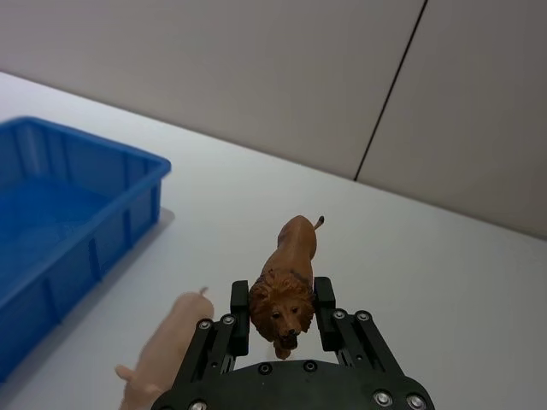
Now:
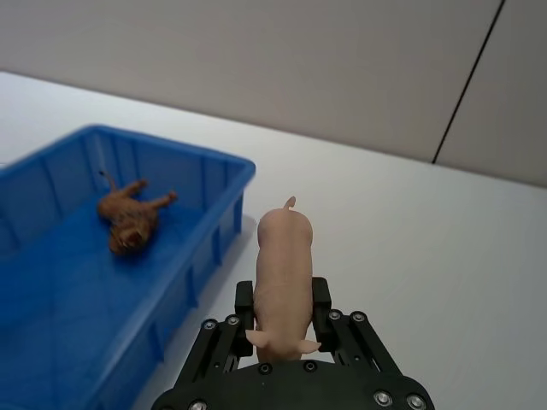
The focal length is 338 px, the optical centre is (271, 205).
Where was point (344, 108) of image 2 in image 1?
[275, 121]
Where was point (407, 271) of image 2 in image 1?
hidden
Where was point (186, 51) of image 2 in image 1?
[134, 57]
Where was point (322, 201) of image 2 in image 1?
[241, 201]
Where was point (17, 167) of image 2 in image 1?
out of view
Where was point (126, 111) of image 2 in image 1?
[72, 107]
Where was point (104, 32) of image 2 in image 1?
[56, 30]
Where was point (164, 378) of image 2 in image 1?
[59, 338]
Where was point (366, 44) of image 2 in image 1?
[293, 67]
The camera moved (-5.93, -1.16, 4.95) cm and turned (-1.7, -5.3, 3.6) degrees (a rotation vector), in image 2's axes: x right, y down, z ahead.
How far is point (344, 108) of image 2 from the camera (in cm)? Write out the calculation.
In image 1: (275, 121)
Lens distortion: small
With the camera's turn undone = (275, 121) rotated by (1.7, 5.3, -3.6) degrees = (301, 109)
Disparity in x = 301 - 344 = -43 px
Pixels from centre = 301 - 271 = 30 px
Depth = (focal length * move right - pixels from centre * move ahead) / disparity = (338 * (-5.93) - 30 * 4.95) / (-43) = (-2004.34 - 148.5) / (-43) = -2152.84 / (-43) = 50.1 cm
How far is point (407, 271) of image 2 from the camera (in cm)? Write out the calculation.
In image 1: hidden, so can't triangulate
Estimated depth: about 31.8 cm
